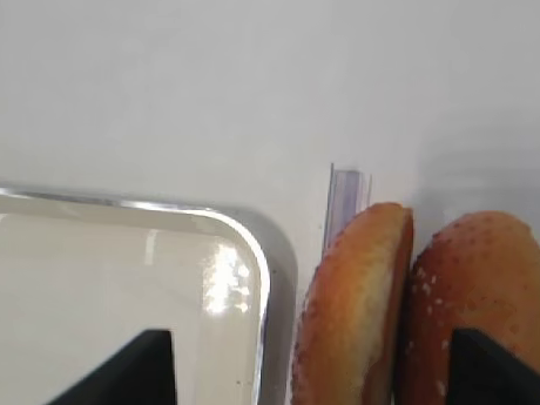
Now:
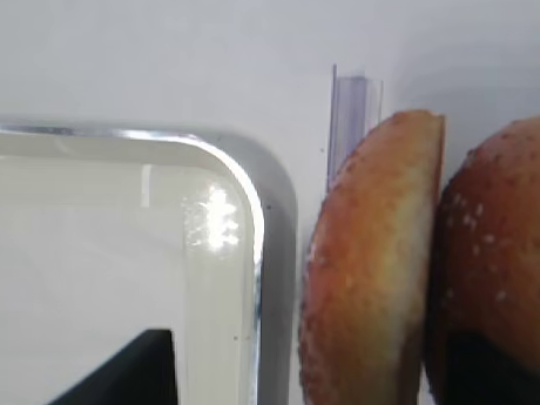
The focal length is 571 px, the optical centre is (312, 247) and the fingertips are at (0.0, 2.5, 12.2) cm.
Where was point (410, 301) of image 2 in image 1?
[373, 341]
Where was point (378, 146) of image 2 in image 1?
[358, 228]
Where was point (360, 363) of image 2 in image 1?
[335, 386]
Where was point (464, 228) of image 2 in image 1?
[422, 293]
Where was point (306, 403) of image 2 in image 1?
out of view
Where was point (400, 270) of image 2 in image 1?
[367, 318]
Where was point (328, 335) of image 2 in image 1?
[313, 366]
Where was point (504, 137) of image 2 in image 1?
[455, 226]
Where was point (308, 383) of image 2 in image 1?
out of view
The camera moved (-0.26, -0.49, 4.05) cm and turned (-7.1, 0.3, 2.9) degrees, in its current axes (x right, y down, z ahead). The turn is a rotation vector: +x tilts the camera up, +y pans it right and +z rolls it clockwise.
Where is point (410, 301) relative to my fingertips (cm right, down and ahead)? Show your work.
Same point in image 1: (373, 341)
Lens distortion: small
Without the rotation = (373, 341) rotated by (7.1, -0.3, -2.9) degrees = (372, 266)
Disparity in x = 372 − 410 = -38 px
Pixels from centre = 372 − 312 = 60 px
Depth = (focal length × move right − pixels from centre × move ahead) ÷ disparity = (571 × (-0.26) − 60 × 4.05) ÷ (-38) = (-148.46 − 243) ÷ (-38) = -391.46 ÷ (-38) = 10.3 cm
Right of the camera = (x − centre x) × depth ÷ focal length = (410 − 312) × 10.3 ÷ 571 = 1.8 cm
Down from the camera = (y − centre y) × depth ÷ focal length = (301 − 247) × 10.3 ÷ 571 = 1.0 cm
From the fingertips = (right, down, depth) − fingertips = (1.8, 1.0, 10.3) − (0.0, 2.5, 12.2) = (1.8, -1.5, -1.9) cm
Between the fingers? no
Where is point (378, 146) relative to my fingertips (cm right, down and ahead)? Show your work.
Same point in image 1: (358, 228)
Lens distortion: small
Without the rotation = (358, 228) rotated by (7.1, -0.3, -2.9) degrees = (353, 154)
Disparity in x = 353 − 378 = -25 px
Pixels from centre = 353 − 312 = 41 px
Depth = (focal length × move right − pixels from centre × move ahead) ÷ disparity = (571 × (-0.26) − 41 × 4.05) ÷ (-25) = (-148.46 − 166.05) ÷ (-25) = -314.51 ÷ (-25) = 12.6 cm
Right of the camera = (x − centre x) × depth ÷ focal length = (378 − 312) × 12.6 ÷ 571 = 1.5 cm
Down from the camera = (y − centre y) × depth ÷ focal length = (146 − 247) × 12.6 ÷ 571 = -2.2 cm
From the fingertips = (right, down, depth) − fingertips = (1.5, -2.2, 12.6) − (0.0, 2.5, 12.2) = (1.5, -4.7, 0.4) cm
Between the fingers? no
